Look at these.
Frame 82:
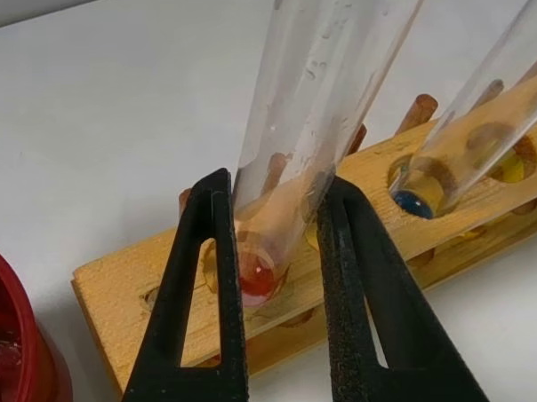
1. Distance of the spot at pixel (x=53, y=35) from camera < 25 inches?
yep
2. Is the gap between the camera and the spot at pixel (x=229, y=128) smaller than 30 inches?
yep
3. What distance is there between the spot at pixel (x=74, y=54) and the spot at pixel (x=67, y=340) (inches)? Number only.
5.8
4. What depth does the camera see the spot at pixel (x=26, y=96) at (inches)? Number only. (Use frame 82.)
10.6
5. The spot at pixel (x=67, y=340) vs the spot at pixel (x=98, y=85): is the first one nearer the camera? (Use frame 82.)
yep
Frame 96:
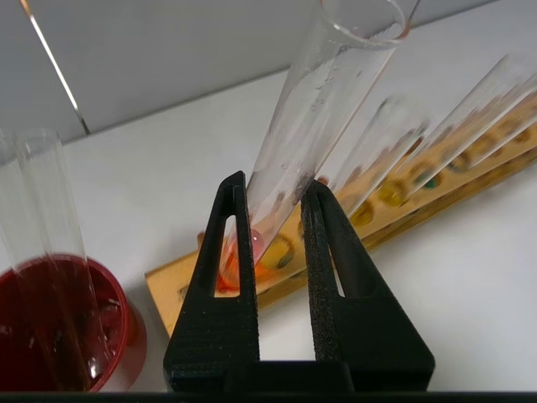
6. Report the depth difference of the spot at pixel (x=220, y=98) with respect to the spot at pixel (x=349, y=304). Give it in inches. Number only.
11.6
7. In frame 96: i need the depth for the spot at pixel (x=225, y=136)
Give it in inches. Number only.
13.8
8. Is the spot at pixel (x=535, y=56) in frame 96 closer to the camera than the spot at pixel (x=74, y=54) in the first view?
nope
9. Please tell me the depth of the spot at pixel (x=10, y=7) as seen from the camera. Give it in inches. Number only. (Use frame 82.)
11.4
